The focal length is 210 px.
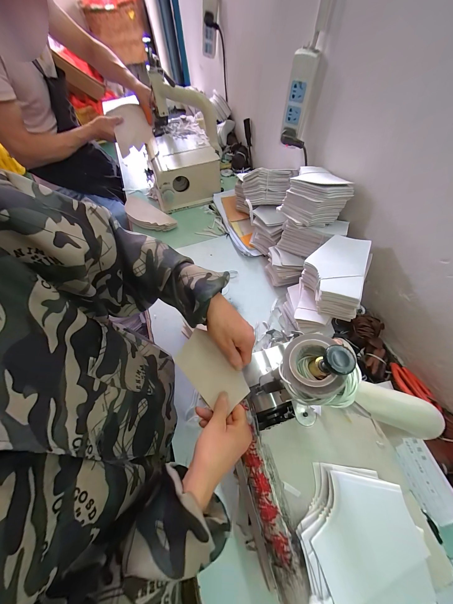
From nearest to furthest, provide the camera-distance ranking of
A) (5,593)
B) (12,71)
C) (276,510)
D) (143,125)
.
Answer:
1. (5,593)
2. (276,510)
3. (12,71)
4. (143,125)

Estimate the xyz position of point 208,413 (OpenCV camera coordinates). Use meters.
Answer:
(-0.028, 0.178, 0.333)

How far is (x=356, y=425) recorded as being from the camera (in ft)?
1.090

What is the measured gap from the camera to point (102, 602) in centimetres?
20.0

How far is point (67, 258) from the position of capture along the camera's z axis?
0.239 meters

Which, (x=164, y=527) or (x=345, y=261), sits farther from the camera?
(x=345, y=261)

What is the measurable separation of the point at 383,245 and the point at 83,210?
533 millimetres

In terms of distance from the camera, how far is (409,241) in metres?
0.391

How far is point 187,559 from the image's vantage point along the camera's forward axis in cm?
20.8

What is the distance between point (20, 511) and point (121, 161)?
3.662ft

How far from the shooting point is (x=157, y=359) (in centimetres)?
43.0

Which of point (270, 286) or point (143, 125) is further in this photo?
point (143, 125)

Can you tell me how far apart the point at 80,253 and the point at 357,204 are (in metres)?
0.538

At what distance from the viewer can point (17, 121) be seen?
0.596m

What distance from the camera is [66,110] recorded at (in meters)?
0.697

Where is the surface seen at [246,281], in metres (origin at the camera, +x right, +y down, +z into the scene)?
(0.060, -0.061, 0.636)

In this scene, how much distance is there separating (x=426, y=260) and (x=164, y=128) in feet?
2.917

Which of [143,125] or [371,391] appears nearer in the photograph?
[371,391]

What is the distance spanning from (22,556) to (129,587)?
0.404 feet

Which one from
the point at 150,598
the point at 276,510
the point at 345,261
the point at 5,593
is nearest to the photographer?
the point at 5,593

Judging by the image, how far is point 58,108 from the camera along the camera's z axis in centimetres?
66.9

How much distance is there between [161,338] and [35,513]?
1.317 ft

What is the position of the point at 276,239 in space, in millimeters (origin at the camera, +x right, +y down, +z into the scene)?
(145, -181, 608)
